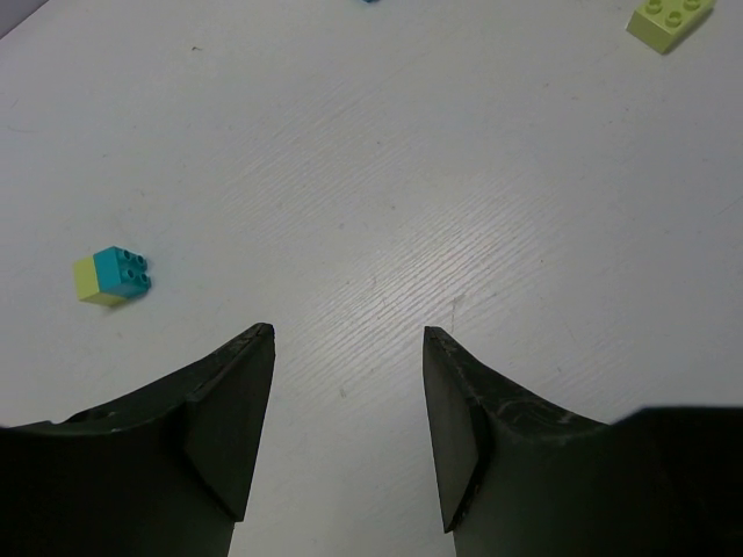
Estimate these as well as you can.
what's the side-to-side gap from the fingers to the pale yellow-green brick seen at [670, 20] 206 mm right.
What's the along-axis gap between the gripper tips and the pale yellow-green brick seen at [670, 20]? 242 mm.
